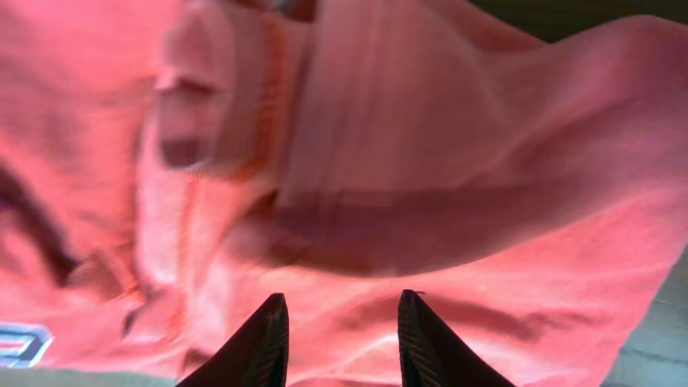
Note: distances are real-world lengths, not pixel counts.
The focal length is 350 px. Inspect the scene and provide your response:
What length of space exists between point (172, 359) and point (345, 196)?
108 mm

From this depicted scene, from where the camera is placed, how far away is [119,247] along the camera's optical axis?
0.133m

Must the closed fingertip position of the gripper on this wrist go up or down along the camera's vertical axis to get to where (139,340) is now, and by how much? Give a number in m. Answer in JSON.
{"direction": "down", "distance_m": 0.028}

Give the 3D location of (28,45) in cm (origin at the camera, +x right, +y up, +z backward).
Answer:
(-10.9, 5.1, -12.1)

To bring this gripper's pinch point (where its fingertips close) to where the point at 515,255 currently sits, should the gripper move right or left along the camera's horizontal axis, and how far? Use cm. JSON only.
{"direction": "right", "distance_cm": 6.4}

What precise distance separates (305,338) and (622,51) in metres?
0.148

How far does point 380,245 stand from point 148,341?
106 mm

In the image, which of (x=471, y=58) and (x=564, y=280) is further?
(x=564, y=280)

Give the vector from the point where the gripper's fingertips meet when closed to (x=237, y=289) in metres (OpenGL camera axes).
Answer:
(-0.038, -0.001, -0.032)

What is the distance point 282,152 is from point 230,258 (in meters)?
0.042

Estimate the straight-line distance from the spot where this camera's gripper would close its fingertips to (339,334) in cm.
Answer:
5.2

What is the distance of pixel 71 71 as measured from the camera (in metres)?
0.121

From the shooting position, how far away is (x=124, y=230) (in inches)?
5.15

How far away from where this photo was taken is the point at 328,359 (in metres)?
0.147

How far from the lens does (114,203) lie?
0.127 m

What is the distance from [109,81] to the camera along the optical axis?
12.0 centimetres

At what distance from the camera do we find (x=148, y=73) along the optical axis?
11.6 cm

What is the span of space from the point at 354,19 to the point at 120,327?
0.151 m

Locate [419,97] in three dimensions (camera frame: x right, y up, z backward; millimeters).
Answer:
(26, 31, -113)

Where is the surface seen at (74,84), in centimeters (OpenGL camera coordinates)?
(-9.4, 3.8, -12.2)

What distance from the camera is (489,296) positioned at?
137mm

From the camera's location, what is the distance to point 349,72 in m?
0.111

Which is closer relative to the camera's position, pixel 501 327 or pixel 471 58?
pixel 471 58

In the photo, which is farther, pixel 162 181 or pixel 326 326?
pixel 326 326

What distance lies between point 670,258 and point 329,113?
133mm
